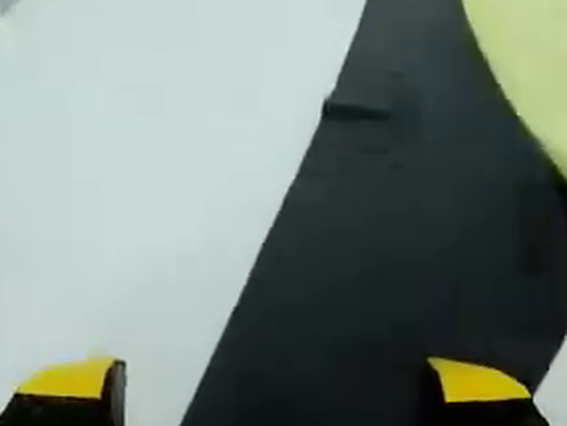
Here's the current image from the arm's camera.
**What's the depth to the point at <536, 359>?**
The point at <536, 359> appears at a camera distance of 13.0 centimeters.

**How far from the point at <416, 221> is the point at <394, 285>?**
The distance separating the point at <394, 285> and the point at <416, 221> is roughly 2.9 centimeters.

**Could you work out the distance between the point at <287, 259> and the point at <536, 359>?**
From the point at <287, 259> to the point at <536, 359> it is 11.5 centimeters.

